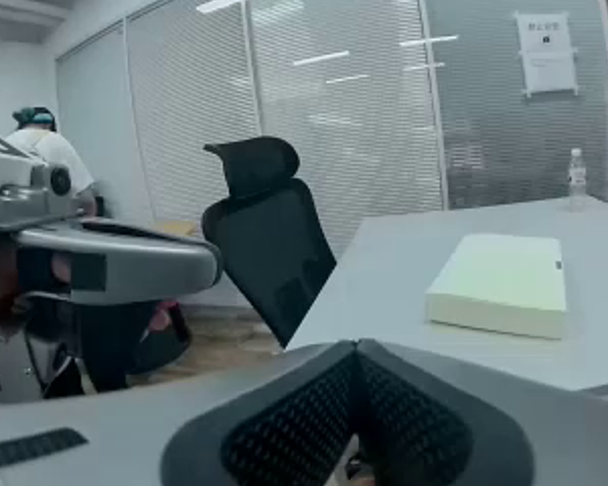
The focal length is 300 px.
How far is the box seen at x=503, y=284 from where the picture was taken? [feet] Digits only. 1.6
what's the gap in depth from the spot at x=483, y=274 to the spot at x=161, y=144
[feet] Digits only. 5.4
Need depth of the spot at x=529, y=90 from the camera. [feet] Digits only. 4.1
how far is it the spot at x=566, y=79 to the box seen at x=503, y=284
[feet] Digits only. 5.2
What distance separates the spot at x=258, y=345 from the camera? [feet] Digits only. 7.3
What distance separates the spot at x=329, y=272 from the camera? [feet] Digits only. 3.4
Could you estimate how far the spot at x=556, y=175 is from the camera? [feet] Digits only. 4.5
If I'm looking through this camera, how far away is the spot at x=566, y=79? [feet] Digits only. 3.8
